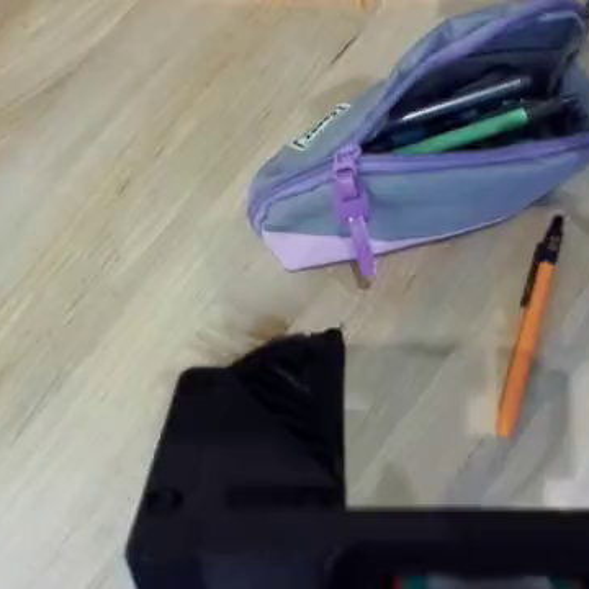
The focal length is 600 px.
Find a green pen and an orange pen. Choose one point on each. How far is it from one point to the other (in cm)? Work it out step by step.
Green pen: at (481, 128), depth ~ 35.5 cm
Orange pen: at (530, 329), depth ~ 37.7 cm
Offset across the image ~ 12.6 cm
Depth offset = 37.7 - 35.5 = 2.2 cm
Distance = sqrt(offset across the image**2 + depth offset**2) = sqrt(12.6**2 + 2.2**2) = 12.8 cm
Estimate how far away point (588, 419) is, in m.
0.374
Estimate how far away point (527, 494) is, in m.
0.367
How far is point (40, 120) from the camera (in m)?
0.404
